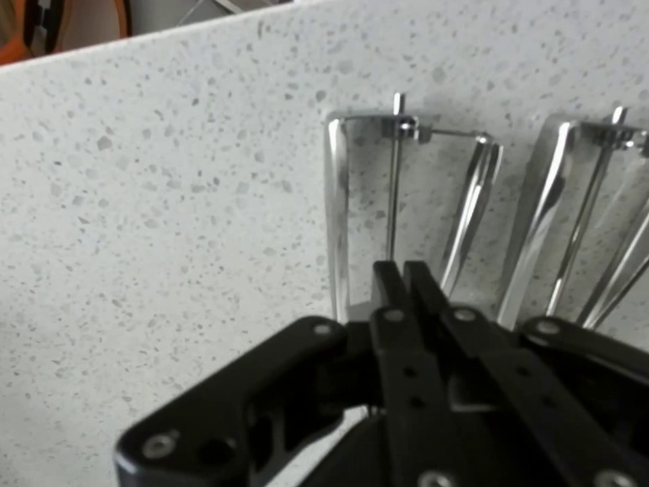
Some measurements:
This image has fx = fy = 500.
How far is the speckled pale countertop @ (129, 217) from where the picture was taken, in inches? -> 7.4 inches.
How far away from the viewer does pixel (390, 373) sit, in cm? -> 9.8 centimetres.
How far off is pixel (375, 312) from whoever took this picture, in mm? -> 130 millimetres.
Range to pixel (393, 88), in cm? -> 17.3 centimetres.
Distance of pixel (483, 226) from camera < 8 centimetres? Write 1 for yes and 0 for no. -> 0
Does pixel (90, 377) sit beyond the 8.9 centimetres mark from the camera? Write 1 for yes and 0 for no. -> 1
